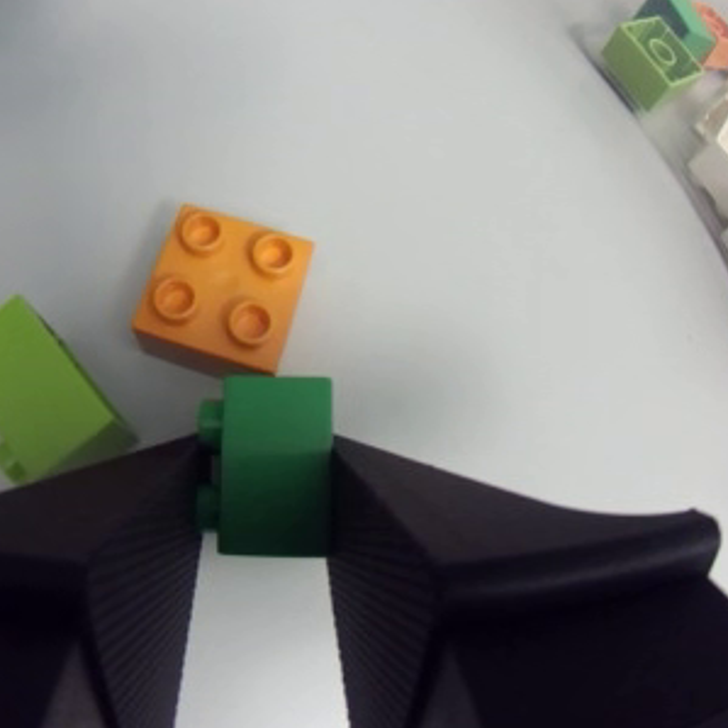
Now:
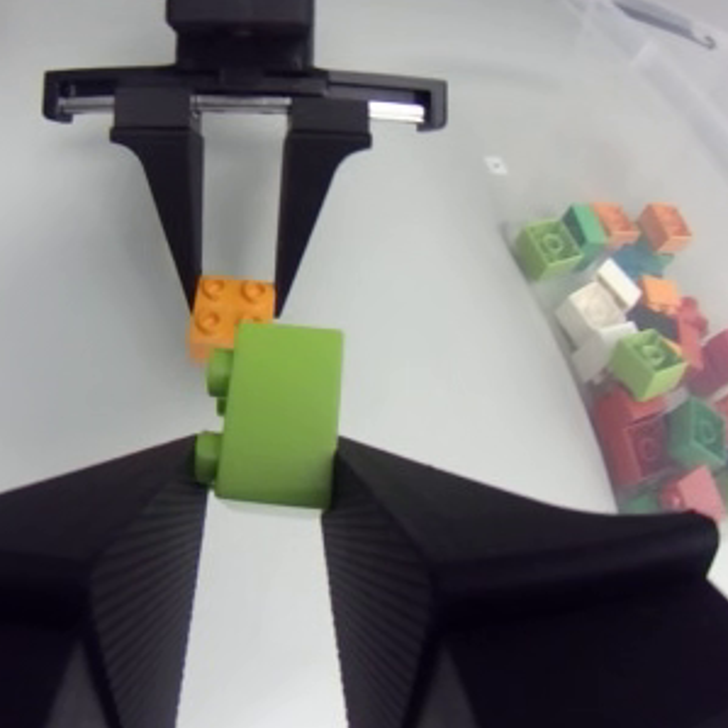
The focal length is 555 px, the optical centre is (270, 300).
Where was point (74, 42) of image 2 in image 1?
out of view
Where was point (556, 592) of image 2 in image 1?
on the gripper
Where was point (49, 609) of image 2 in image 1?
on the gripper
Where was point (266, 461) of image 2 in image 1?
moved
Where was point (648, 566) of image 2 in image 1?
on the gripper
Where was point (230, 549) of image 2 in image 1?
[261, 722]
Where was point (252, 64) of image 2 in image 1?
out of view
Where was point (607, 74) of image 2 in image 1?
out of view
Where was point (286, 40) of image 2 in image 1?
out of view
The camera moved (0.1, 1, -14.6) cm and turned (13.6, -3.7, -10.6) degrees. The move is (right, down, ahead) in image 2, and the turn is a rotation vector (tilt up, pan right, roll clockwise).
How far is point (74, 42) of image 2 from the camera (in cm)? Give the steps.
Same point in image 1: out of view, so can't triangulate
Estimated depth ≈ 42.2 cm
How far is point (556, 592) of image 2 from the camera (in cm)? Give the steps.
Same point in image 1: it moves with the camera, so can't triangulate
Estimated depth ≈ 3.7 cm
